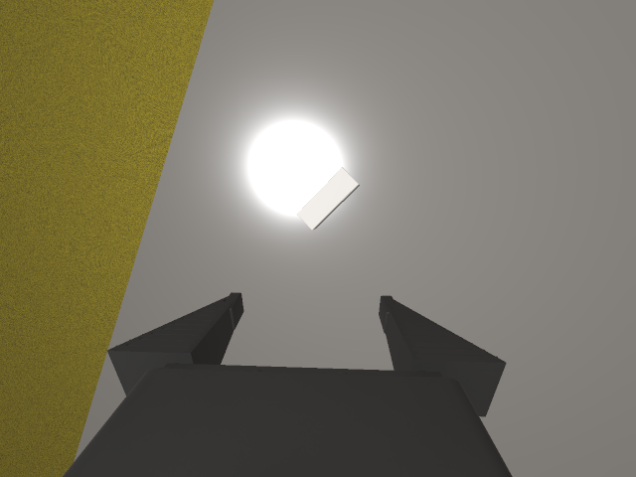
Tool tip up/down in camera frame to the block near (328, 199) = Up
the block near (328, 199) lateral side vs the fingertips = Right
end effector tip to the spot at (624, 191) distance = 30.1 centimeters
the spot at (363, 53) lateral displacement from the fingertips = Right 4.4 centimeters
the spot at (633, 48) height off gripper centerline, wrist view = Up 17.2 centimeters
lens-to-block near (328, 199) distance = 24.8 centimeters
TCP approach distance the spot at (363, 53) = 16.5 centimeters
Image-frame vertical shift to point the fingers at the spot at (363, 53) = Up
